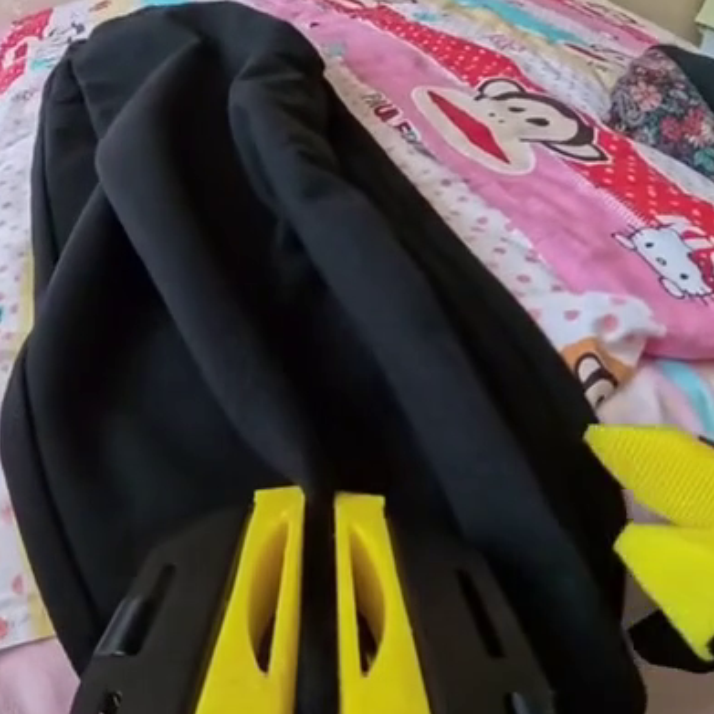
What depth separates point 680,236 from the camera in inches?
15.24

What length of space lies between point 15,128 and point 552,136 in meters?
0.600

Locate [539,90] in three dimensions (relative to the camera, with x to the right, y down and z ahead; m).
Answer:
(0.231, -0.351, 0.617)

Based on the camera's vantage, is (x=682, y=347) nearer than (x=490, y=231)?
Yes

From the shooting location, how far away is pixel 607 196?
434mm

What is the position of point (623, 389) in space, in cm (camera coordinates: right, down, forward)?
(14.0, 1.1, 25.5)

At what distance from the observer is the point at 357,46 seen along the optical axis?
0.716m

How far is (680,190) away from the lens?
464 mm

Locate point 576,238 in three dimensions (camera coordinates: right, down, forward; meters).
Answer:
(0.161, -0.095, 0.373)

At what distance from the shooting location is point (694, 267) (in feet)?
1.172

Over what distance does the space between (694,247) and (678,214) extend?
2.27 inches

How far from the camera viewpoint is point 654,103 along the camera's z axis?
21.38 inches

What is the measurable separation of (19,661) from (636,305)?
0.354 m

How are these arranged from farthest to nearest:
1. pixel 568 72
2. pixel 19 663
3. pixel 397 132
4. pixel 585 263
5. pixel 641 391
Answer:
pixel 568 72, pixel 397 132, pixel 585 263, pixel 641 391, pixel 19 663

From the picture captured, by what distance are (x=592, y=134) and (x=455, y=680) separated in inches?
23.87

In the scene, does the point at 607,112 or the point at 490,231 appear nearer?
the point at 490,231

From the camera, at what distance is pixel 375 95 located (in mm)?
587

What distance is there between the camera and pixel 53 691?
0.520 ft

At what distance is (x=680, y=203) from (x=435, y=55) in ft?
1.373

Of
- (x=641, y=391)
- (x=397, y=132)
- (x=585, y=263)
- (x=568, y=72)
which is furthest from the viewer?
(x=568, y=72)

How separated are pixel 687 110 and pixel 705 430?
0.479 meters

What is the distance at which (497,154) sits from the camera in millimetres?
492

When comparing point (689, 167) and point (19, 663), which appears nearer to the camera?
point (19, 663)
